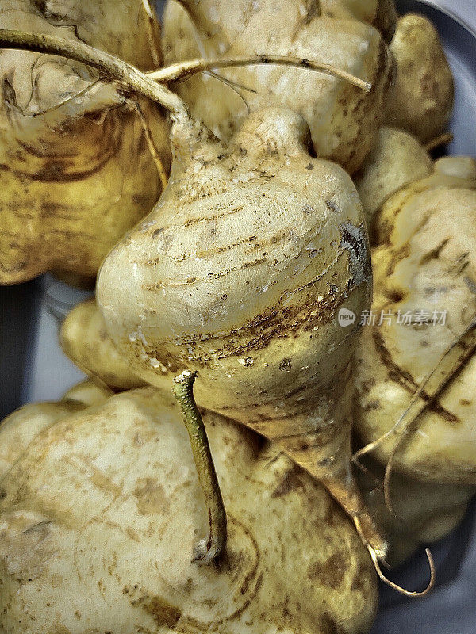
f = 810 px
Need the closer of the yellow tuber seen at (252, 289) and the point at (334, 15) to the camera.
The yellow tuber seen at (252, 289).

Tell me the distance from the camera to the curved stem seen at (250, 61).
27.1 centimetres.

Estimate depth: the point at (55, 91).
27.4 centimetres.

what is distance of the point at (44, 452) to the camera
29.1 centimetres.

